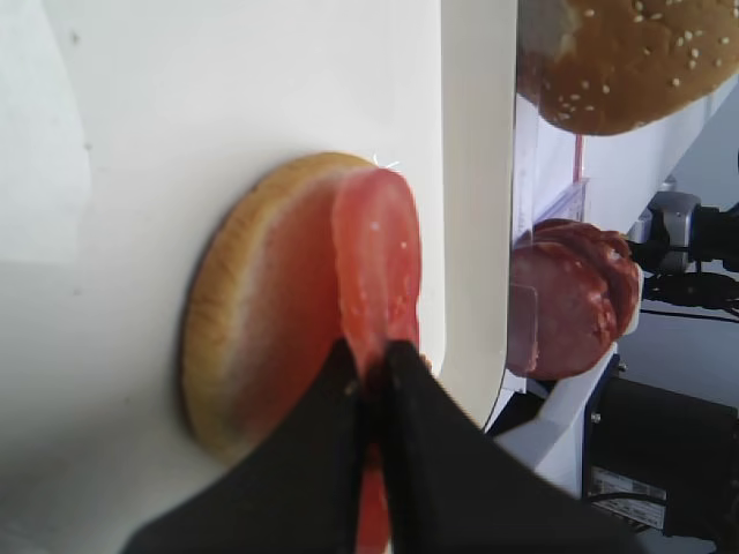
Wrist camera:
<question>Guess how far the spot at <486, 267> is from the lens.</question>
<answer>Approximately 0.224 meters</answer>
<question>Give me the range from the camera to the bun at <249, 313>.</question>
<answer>Approximately 0.112 meters</answer>
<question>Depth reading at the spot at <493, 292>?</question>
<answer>Approximately 0.227 meters</answer>
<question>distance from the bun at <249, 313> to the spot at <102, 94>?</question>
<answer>Approximately 0.048 meters</answer>
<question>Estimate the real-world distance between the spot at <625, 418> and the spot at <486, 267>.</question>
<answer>Approximately 0.247 meters</answer>
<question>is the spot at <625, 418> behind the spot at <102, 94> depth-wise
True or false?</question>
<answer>True</answer>
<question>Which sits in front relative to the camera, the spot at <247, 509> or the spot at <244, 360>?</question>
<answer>The spot at <247, 509></answer>
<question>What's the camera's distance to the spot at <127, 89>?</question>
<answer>Approximately 0.104 meters</answer>
